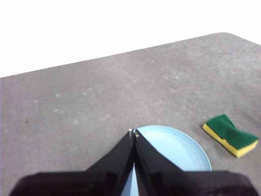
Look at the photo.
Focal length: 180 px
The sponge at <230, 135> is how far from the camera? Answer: Approximately 43 centimeters.
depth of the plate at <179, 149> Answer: 43 centimeters or so.
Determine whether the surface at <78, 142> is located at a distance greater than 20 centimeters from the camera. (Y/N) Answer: Y
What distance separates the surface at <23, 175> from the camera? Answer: 38 centimeters, roughly.
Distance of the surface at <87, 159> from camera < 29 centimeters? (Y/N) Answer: N
